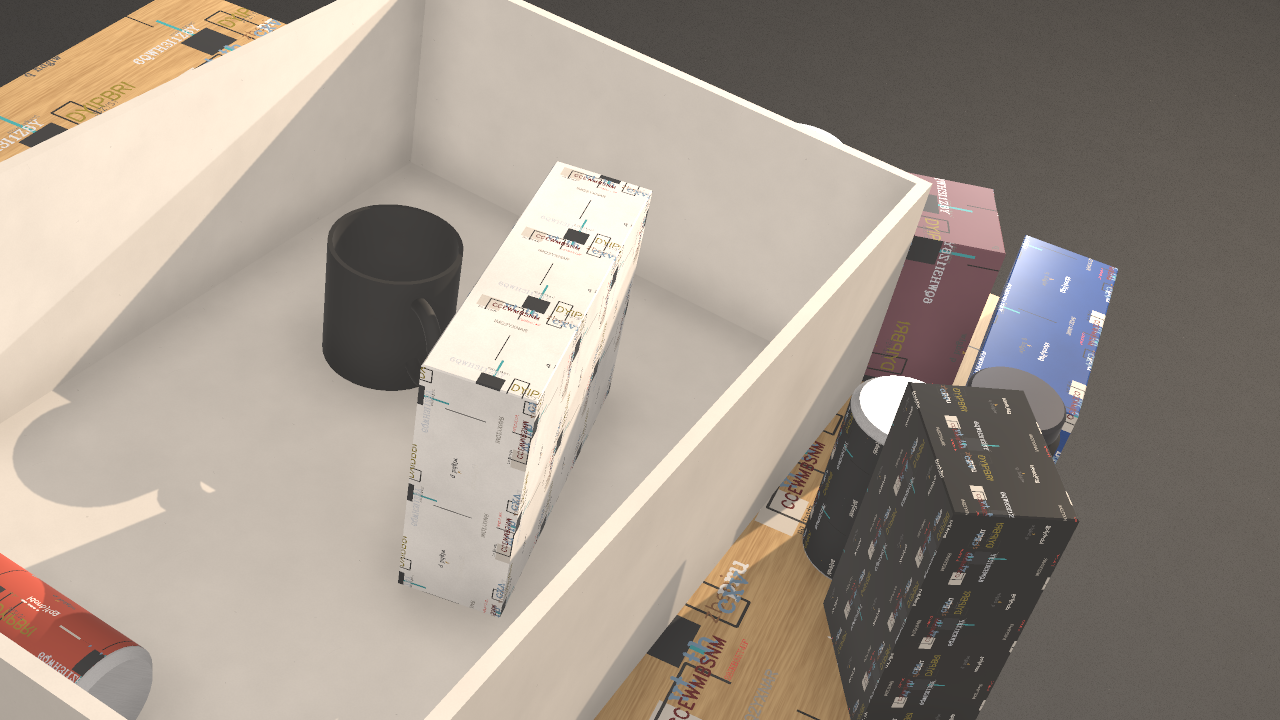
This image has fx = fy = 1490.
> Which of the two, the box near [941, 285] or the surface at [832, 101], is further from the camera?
surface at [832, 101]
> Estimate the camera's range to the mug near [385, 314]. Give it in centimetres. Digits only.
91.8
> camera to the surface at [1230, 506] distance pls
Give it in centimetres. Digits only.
225.5
